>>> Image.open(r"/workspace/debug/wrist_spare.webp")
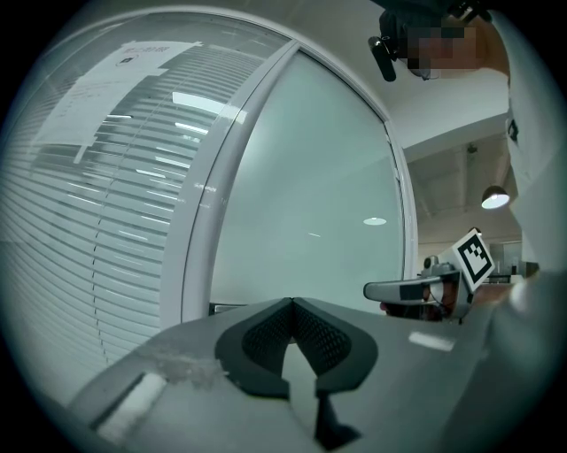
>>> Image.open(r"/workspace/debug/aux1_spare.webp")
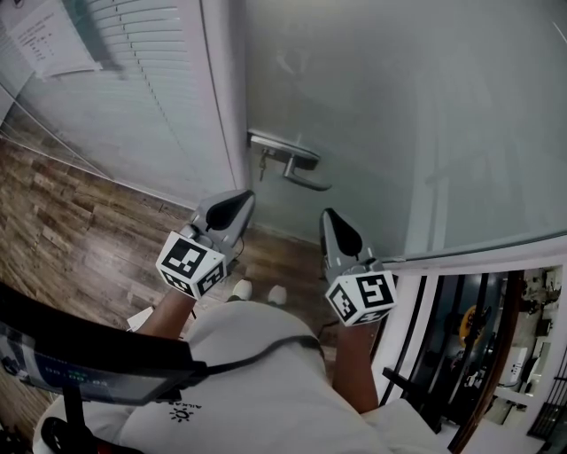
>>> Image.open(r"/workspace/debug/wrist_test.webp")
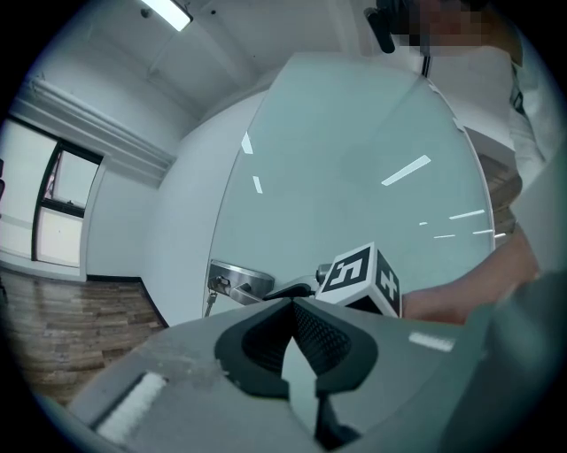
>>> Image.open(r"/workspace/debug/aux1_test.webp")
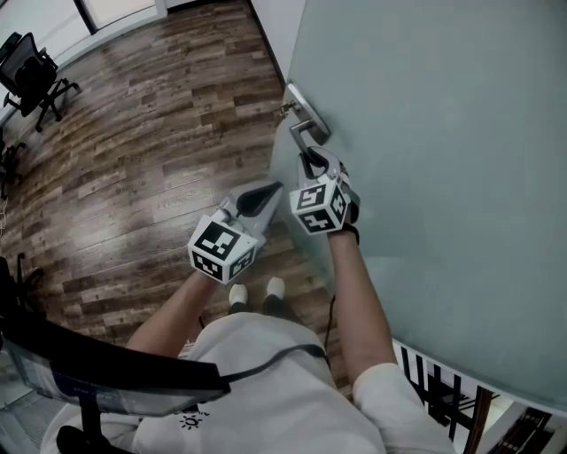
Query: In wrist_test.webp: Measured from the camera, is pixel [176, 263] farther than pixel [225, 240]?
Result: yes
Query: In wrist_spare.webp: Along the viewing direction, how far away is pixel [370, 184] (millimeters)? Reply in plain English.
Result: That's 480 mm.
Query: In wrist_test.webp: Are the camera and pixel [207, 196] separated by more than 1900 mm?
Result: no
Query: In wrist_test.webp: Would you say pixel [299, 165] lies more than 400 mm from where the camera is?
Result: yes
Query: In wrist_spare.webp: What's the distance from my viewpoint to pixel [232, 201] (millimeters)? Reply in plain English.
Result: It's roughly 230 mm from the lens.
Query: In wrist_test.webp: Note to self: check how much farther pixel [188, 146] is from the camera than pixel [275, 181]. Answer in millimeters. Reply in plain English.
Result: That's about 799 mm.
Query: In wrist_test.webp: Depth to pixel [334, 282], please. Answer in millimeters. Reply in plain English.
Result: It's 129 mm away.
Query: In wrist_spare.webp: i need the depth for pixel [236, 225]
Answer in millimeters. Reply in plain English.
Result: Close to 231 mm.
